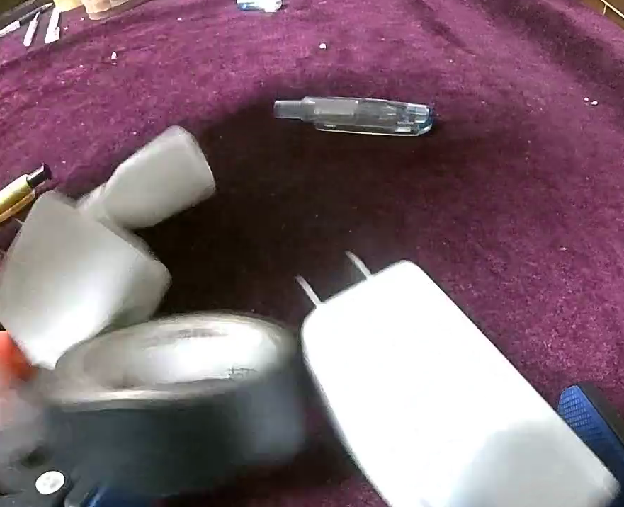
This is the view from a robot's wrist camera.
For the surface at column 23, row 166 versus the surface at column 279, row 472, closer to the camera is the surface at column 279, row 472.
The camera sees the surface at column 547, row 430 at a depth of 6.9 cm.
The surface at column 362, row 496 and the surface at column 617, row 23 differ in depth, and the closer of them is the surface at column 362, row 496.
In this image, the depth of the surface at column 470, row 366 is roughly 8.0 cm.
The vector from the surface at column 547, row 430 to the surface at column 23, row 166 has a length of 26.1 cm.
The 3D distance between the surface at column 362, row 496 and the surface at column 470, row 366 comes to 4.5 cm.
